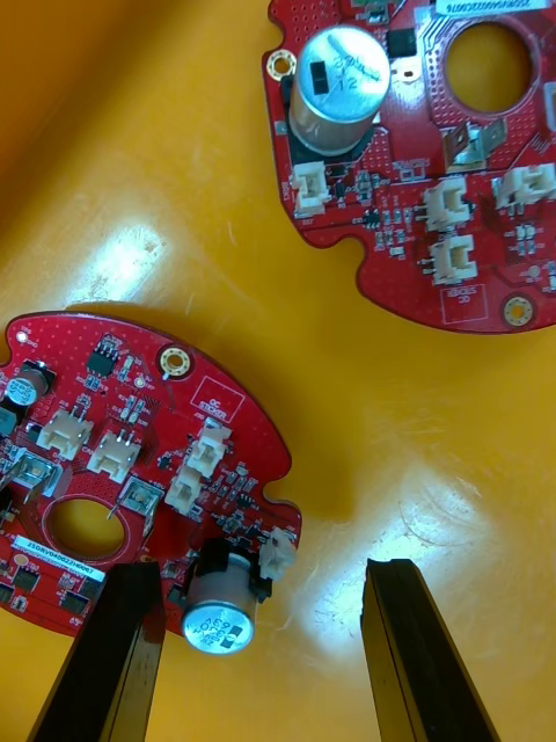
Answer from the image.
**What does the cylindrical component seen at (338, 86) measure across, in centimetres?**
1.5 cm.

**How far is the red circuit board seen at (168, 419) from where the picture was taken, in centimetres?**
9.7 cm.

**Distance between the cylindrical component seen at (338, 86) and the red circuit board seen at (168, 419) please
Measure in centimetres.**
7.0 cm.

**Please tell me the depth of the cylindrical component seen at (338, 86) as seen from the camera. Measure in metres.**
0.074 m.

